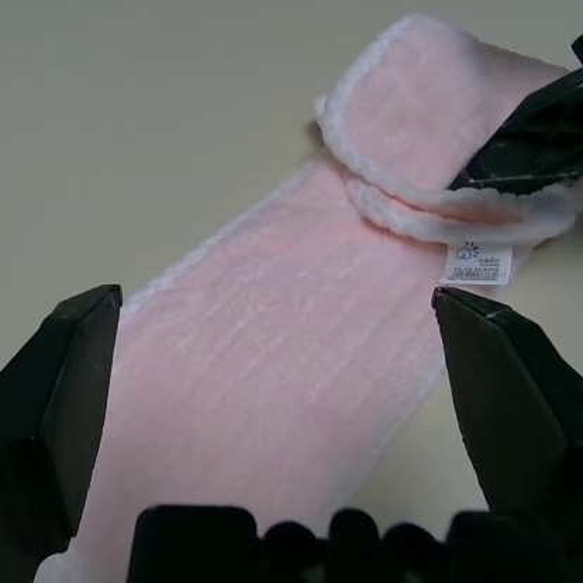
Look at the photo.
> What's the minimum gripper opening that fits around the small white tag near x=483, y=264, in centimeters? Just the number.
2.7
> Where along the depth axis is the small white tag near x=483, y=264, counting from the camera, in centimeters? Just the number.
23.3
